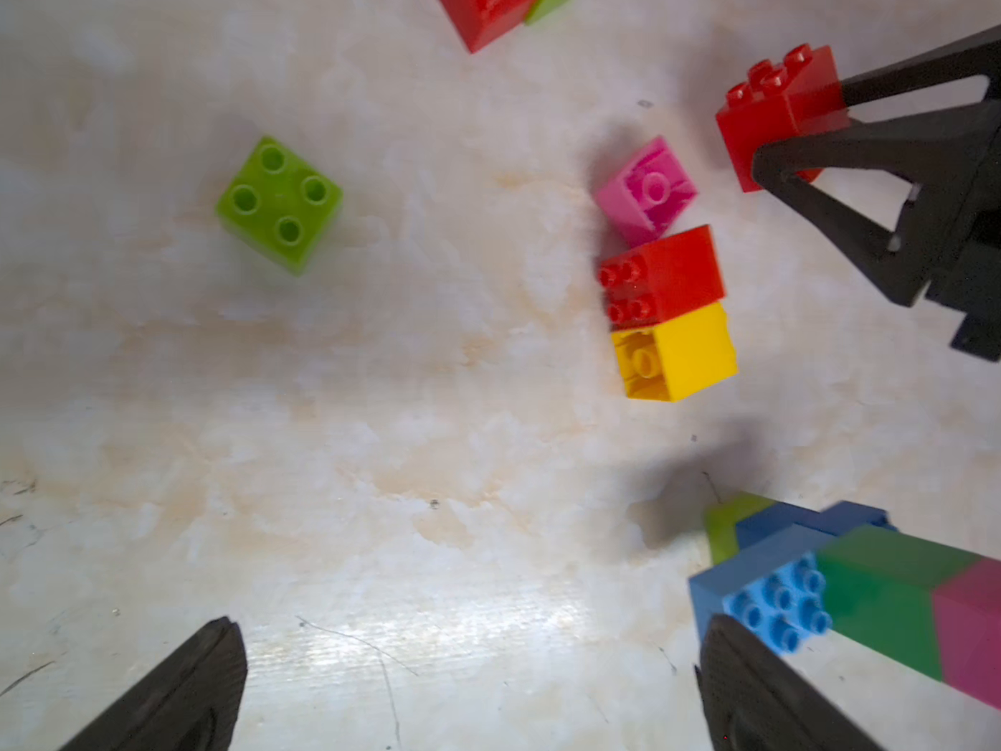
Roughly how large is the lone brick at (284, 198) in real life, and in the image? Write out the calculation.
Actual size ≈ 3.3 cm
Edge pixels: (252, 246), (308, 165)
Size in the image = √((308 - 252)² + (246 - 165)²) = 98 px
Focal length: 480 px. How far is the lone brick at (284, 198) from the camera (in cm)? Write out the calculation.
Distance = focal length × actual size / size in the image = 480 × 3.3 / 98 = 16.2 cm
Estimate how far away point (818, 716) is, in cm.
7.1
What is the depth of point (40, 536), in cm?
15.9
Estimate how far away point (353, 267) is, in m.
0.19
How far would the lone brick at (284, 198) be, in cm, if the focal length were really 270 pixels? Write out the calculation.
Distance = focal length × actual size / size in the image = 270 × 3.3 / 98 = 9.1 cm
